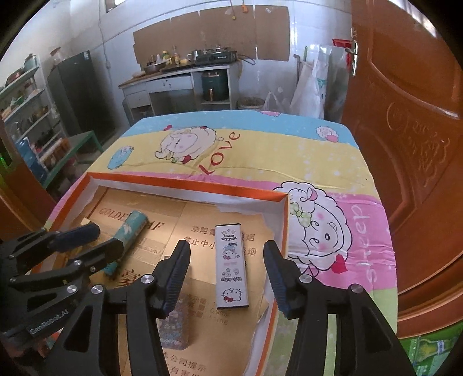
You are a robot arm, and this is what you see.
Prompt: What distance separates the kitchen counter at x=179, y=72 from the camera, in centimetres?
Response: The kitchen counter at x=179, y=72 has a depth from the camera of 121.5 centimetres.

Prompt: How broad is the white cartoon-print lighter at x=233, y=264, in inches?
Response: The real width of the white cartoon-print lighter at x=233, y=264 is roughly 1.0 inches.

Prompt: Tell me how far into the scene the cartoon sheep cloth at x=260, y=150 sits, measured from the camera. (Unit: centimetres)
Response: From the lens, the cartoon sheep cloth at x=260, y=150 is about 26.6 centimetres away.

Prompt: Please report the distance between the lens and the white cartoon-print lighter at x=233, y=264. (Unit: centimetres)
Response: From where the picture was taken, the white cartoon-print lighter at x=233, y=264 is about 14.1 centimetres away.

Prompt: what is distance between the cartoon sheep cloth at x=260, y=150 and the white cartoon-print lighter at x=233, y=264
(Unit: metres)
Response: The direct distance between the cartoon sheep cloth at x=260, y=150 and the white cartoon-print lighter at x=233, y=264 works out to 0.185 metres.

